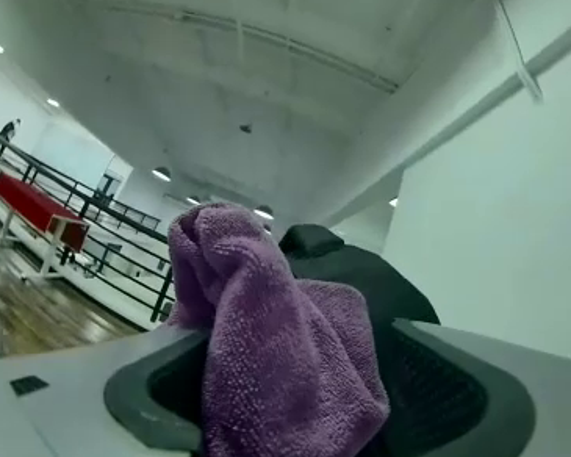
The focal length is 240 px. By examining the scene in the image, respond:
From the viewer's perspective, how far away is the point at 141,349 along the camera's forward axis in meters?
0.07

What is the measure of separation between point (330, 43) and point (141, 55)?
3.09m

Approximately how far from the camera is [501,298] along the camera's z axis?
0.50m

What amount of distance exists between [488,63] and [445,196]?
0.70m

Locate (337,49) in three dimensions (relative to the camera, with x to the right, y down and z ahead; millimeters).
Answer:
(521, -1904, 2049)

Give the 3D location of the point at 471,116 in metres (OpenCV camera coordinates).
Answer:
(0.876, -0.518, 0.838)

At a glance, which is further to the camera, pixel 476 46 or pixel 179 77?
pixel 179 77

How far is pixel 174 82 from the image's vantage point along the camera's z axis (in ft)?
10.74

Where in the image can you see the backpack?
(352, 265)

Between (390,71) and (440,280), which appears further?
(390,71)

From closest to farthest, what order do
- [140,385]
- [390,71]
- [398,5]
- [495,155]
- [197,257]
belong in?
[140,385] → [197,257] → [495,155] → [398,5] → [390,71]

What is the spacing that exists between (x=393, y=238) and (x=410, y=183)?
1.233 feet

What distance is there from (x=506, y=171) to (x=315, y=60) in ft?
7.93

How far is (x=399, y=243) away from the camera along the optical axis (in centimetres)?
124.4

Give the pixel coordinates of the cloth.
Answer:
(274, 388)

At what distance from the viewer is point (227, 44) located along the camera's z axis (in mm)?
2443

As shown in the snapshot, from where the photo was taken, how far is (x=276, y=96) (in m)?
3.04

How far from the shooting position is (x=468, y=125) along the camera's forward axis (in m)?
0.88

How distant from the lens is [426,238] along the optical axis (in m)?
1.00
